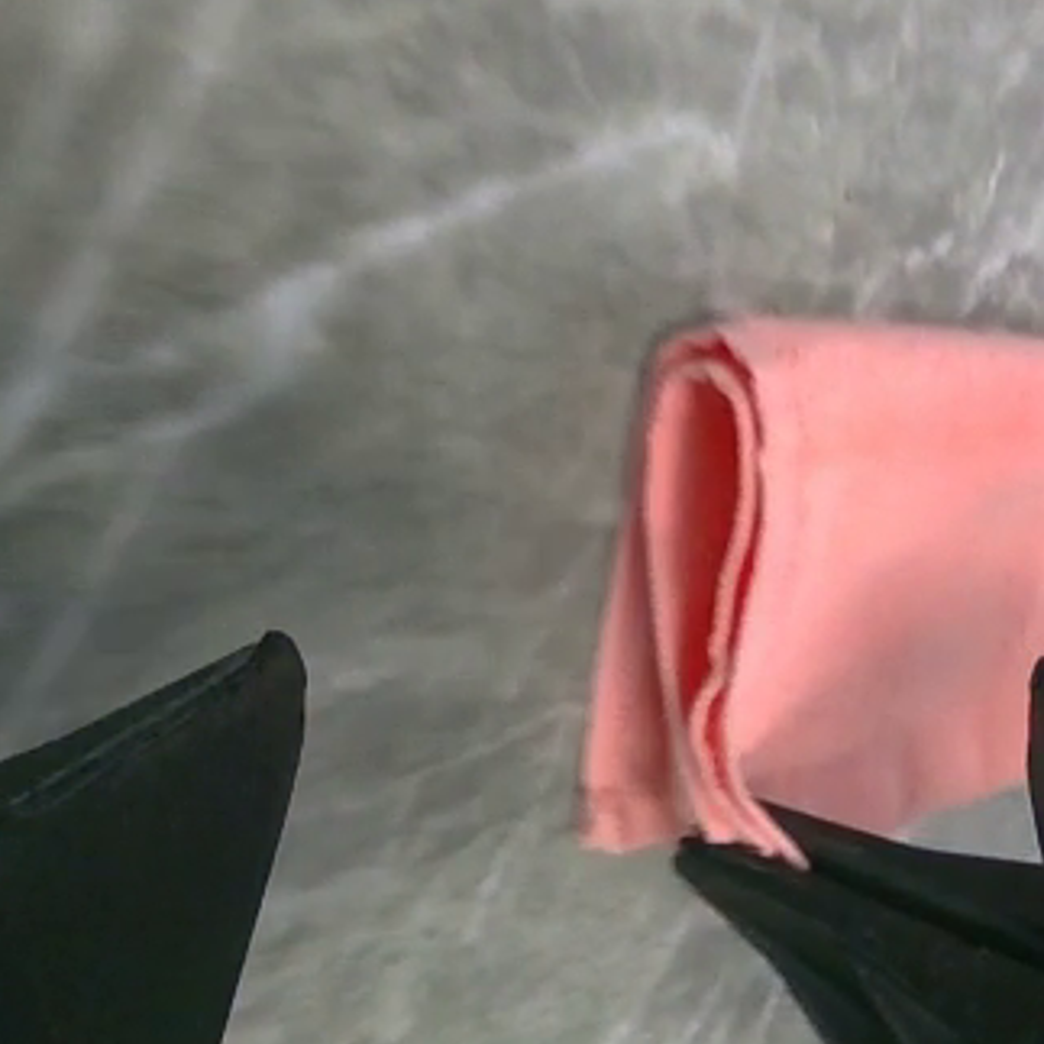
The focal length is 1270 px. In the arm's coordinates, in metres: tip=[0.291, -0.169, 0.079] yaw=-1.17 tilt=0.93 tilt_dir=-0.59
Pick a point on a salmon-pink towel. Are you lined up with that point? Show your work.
Salmon-pink towel: at (884, 518)
Spot straight below the gripper: (329, 512)
Offset right in the picture ~ 0.113 m
Offset up in the picture ~ -0.029 m
Picture right, in the arm's axes = (cos(yaw), sin(yaw)) = (cos(-1.17), sin(-1.17)) = (0.390, -0.921)
Picture up, in the arm's axes = (-sin(yaw), cos(yaw)) = (0.921, 0.390)
Move = offset right * picture right + offset up * picture up = 0.113 * (0.390, -0.921) + (-0.029) * (0.921, 0.390) = (0.017, -0.115) m
Goal = tip + move = (0.291, -0.169) + (0.017, -0.115) = (0.308, -0.284) m
Length of the move = sqrt(0.017**2 + (-0.115)**2) = 0.116 m
Lined up (within 0.02 m)? 0.116 >= 0.02, so no
